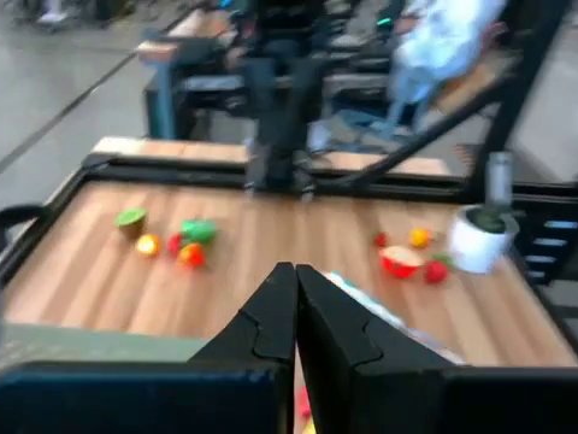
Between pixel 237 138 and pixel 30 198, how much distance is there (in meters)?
1.342

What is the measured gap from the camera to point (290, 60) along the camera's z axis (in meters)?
0.322

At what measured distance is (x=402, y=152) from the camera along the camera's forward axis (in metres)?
0.698

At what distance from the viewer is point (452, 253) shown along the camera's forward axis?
0.609 metres

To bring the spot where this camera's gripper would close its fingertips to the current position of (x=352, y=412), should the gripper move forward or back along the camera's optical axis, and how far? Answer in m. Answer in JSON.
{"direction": "back", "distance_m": 0.049}

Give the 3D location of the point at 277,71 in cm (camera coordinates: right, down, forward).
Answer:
(-1.0, -12.0, 32.3)

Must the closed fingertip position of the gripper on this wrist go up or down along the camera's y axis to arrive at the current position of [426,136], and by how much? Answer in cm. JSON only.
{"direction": "up", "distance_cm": 15.5}

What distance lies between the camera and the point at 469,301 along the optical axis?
0.554 m

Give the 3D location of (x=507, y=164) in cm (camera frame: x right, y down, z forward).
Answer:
(36.4, -8.8, 68.2)

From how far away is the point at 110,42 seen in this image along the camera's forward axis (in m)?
4.752

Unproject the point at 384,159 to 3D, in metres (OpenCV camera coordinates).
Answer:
(0.170, -0.102, 0.716)

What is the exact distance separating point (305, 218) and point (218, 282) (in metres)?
0.207

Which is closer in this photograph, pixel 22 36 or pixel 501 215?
pixel 501 215

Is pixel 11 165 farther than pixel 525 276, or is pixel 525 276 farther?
pixel 11 165

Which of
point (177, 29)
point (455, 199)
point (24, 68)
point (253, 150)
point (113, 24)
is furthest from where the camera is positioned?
point (113, 24)

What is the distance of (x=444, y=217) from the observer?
71.7cm

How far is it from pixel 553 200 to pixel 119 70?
13.914 ft

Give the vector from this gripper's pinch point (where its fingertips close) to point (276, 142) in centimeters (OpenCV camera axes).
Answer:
(-1.1, -7.6, 18.5)

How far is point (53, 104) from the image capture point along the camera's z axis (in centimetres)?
317.7

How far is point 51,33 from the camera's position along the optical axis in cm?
485.9

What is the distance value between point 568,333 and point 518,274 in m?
0.106

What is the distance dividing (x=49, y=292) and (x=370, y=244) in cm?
47.2

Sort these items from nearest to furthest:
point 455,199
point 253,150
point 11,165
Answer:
point 455,199, point 253,150, point 11,165

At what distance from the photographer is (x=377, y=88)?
0.341m

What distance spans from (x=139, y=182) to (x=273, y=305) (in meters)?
0.705

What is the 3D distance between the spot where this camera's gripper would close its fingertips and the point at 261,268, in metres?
0.463

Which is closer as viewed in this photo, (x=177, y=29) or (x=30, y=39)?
(x=177, y=29)
